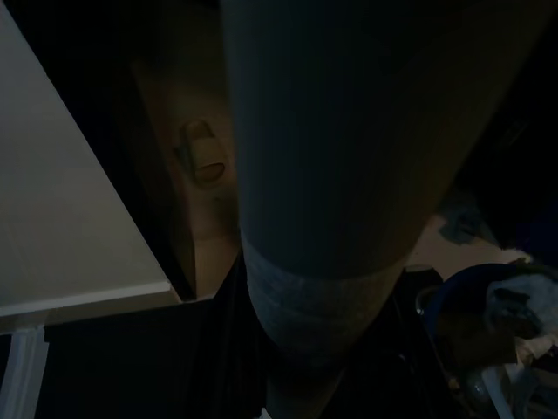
Q1. how much further back is the spot at pixel <55, 95> compared to the spot at pixel <471, 91>
Roughly is fine. Reply in plain English.
A1. Approximately 0.30 m.

Q2. how much further back is the spot at pixel <297, 61> compared to the spot at pixel <480, 85>
Roughly is fine. Reply in plain English.
A2. Approximately 0.03 m.

Q3. how much further back is the spot at pixel <47, 119> compared to the spot at pixel <314, 285>
Roughly is fine. Reply in plain English.
A3. Approximately 0.30 m.

Q4. What's the camera's distance to the spot at pixel <312, 127>? Roughly is fine. Reply in plain English.
A4. Around 0.05 m.

Q5. The spot at pixel <55, 95> is how far from the spot at pixel <480, 85>? Roughly is fine. Reply in plain English.
A5. About 0.40 m.

